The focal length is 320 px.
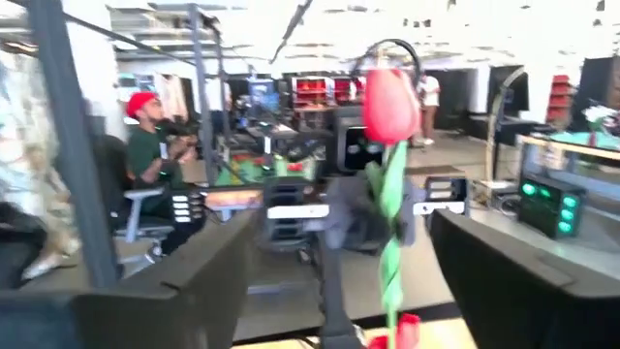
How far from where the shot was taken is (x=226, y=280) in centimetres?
7.9

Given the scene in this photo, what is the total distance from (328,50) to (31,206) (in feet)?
13.99

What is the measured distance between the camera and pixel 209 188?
6.221ft

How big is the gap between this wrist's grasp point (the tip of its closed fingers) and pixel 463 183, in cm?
21.1

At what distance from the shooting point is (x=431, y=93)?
5.32 metres

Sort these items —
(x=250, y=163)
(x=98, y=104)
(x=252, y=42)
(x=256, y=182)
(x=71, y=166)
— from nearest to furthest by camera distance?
(x=71, y=166)
(x=256, y=182)
(x=250, y=163)
(x=98, y=104)
(x=252, y=42)

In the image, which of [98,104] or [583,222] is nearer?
[583,222]

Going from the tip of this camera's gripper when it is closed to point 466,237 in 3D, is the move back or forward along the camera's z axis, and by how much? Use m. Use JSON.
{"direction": "back", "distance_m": 0.026}

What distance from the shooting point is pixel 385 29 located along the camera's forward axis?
5015 millimetres

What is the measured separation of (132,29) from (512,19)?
17.575ft

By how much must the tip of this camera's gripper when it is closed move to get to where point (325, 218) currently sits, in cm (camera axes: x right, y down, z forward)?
(0.3, 2.1, 15.5)

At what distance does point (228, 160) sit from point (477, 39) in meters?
4.20

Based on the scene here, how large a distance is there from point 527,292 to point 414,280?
8.264ft

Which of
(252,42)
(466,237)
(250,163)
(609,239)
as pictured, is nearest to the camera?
(466,237)

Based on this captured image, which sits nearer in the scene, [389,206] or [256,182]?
[389,206]

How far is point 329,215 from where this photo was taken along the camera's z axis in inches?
10.34

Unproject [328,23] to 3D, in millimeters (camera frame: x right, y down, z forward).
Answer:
(321, -2361, 4968)

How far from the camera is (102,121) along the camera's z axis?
423.8 cm

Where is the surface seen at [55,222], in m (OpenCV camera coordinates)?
(-2.247, 0.450, 2.744)

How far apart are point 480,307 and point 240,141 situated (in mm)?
2971

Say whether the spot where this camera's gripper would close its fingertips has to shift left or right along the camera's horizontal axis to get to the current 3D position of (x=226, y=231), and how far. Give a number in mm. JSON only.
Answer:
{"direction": "left", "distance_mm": 33}

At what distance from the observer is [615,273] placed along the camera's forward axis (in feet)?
7.52

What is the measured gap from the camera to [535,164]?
3.25m

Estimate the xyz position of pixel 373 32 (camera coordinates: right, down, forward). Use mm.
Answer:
(1051, -2264, 5059)

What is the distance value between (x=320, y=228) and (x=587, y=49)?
504.1cm

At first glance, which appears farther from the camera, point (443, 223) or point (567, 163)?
point (567, 163)

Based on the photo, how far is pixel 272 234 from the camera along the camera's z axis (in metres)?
0.27
